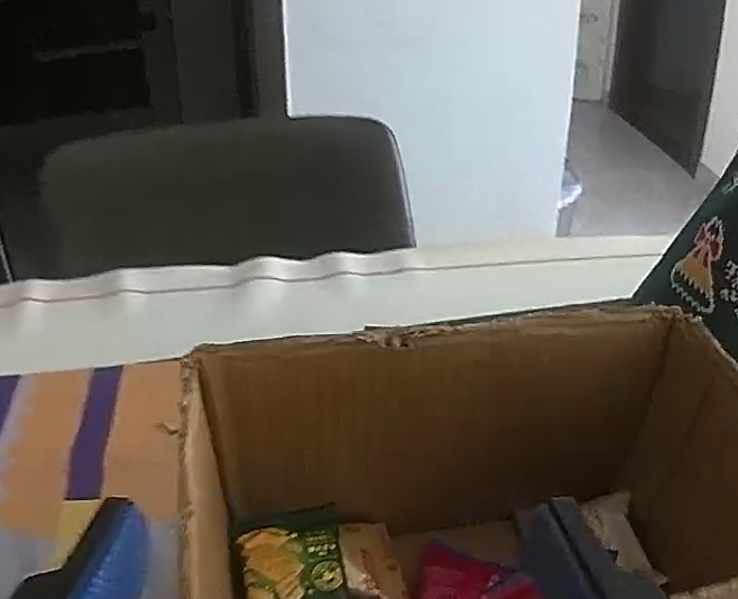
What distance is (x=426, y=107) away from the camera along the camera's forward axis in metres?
1.383

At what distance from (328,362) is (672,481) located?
192 mm

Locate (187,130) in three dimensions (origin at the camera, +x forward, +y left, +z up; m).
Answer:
(0.656, 0.179, 0.169)

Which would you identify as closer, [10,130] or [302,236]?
[302,236]

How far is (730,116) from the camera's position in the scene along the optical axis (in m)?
2.398

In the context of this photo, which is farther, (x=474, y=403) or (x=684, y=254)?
(x=684, y=254)

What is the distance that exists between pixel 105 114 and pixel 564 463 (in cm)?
322.3

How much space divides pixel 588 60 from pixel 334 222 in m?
3.180

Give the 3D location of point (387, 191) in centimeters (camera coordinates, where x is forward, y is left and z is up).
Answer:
(67.7, -1.9, 10.7)

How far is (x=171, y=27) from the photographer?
1451 millimetres

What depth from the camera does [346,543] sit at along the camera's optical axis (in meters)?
0.325

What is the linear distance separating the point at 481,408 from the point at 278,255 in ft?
1.271

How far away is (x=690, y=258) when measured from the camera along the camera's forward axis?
1.277ft

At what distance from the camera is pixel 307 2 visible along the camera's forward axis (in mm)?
1223

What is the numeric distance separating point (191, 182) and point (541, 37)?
0.963m

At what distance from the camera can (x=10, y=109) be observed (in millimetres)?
3033

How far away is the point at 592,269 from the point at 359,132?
10.40 inches

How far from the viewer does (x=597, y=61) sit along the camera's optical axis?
11.077ft

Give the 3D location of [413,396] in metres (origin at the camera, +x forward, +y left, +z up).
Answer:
(0.311, -0.020, -0.044)

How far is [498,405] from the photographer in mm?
324

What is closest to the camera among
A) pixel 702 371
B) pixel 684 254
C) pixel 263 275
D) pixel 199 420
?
pixel 199 420

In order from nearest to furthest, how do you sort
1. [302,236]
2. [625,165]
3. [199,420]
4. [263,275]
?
[199,420], [263,275], [302,236], [625,165]

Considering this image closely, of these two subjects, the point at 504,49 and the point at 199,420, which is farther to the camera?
the point at 504,49
